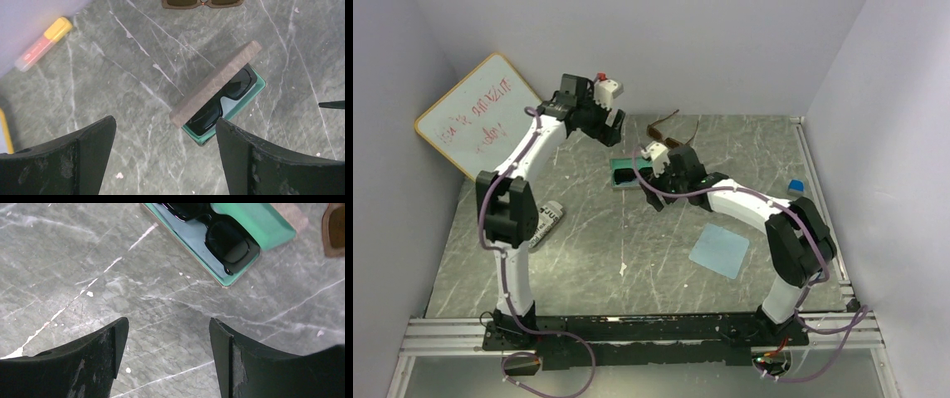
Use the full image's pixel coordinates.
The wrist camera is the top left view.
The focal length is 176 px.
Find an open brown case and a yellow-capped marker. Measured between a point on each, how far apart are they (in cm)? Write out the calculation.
Open brown case: pixel (215, 83), depth ~ 23.1 cm
Yellow-capped marker: pixel (43, 42), depth ~ 29.7 cm
Offset across the image ~ 28.8 cm
Depth offset = 29.7 - 23.1 = 6.6 cm
Straight-line distance = sqrt(offset across the image**2 + depth offset**2) = sqrt(28.8**2 + 6.6**2) = 29.5 cm
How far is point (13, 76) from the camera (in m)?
0.309
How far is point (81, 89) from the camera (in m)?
0.312
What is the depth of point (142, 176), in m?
0.315
